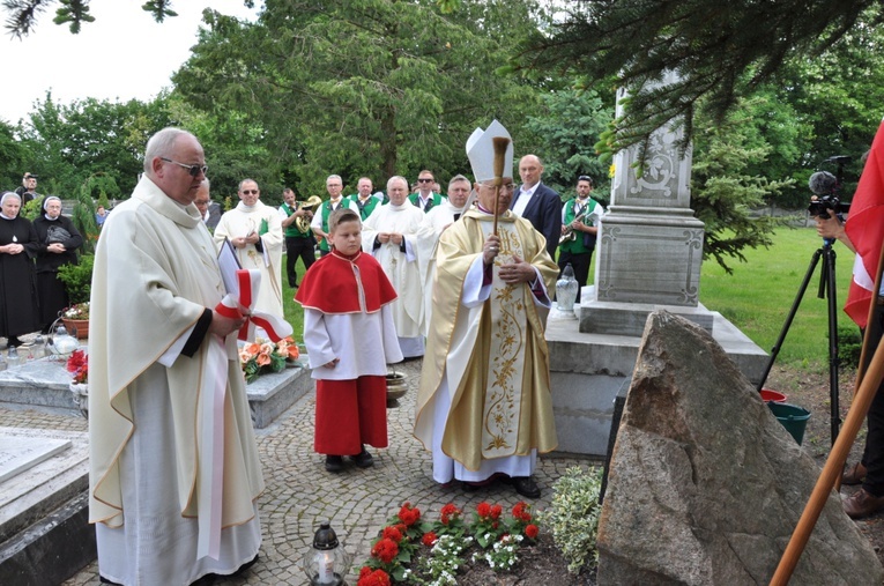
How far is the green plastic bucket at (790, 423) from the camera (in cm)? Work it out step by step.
Edge pixels: (767, 402), (802, 443)
Physical size ~ 33.7 cm
Size in the image = sqrt((802 - 767)**2 + (443 - 402)**2) = 54 px
Focal length ~ 710 px
Distance = focal length * physical size / size in the image = 710 * 33.7 / 54 = 443.1 cm
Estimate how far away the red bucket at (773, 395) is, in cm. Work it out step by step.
Edge pixels: (760, 393), (786, 399)
Physical size ~ 19.5 cm
Size in the image = sqrt((786 - 760)**2 + (399 - 393)**2) = 27 px
Distance = focal length * physical size / size in the image = 710 * 19.5 / 27 = 512.8 cm
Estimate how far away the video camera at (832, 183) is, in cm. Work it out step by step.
Edge pixels: (840, 155), (840, 218)
Physical size ~ 38.7 cm
Size in the image = 218 - 155 = 63 px
Distance = focal length * physical size / size in the image = 710 * 38.7 / 63 = 436.1 cm
